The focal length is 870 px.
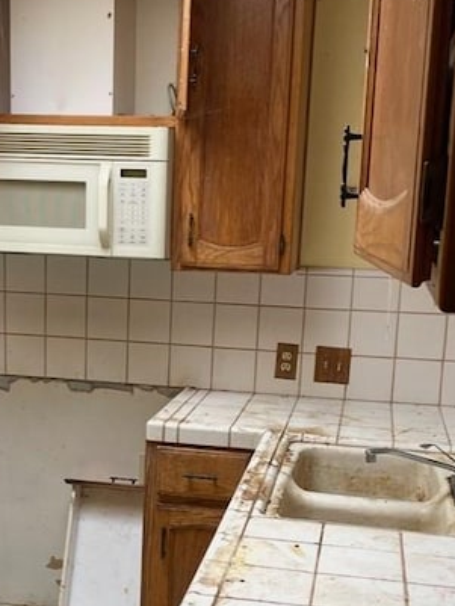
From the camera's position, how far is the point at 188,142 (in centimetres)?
244

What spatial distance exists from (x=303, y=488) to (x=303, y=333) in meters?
0.73

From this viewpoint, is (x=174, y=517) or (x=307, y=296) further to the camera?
(x=307, y=296)

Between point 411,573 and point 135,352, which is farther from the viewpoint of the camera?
point 135,352

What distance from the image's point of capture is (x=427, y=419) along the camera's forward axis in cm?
247

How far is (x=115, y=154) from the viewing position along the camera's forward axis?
2.39 meters

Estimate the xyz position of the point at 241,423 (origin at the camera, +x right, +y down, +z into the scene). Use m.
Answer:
(0.04, 0.32, 2.29)

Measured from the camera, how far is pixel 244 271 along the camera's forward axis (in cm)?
244

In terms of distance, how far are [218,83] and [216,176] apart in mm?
242

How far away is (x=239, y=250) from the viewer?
8.01 ft

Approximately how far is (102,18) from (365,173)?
1.51 meters

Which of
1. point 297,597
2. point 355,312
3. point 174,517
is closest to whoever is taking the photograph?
point 297,597

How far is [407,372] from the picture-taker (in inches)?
104

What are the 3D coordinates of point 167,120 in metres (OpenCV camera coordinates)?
(-0.17, -0.49, 2.41)

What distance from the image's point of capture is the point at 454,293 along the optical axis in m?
0.65

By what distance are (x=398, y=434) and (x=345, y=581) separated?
105 centimetres

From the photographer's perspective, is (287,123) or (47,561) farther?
(47,561)

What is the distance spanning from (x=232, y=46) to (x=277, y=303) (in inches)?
29.5

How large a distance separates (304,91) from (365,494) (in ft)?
3.69

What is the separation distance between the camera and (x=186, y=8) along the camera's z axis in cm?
222

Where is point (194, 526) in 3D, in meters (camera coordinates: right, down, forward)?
(-0.09, 0.59, 2.23)

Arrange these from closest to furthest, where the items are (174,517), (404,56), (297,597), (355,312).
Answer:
(404,56) < (297,597) < (174,517) < (355,312)

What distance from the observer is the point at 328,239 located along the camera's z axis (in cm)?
267
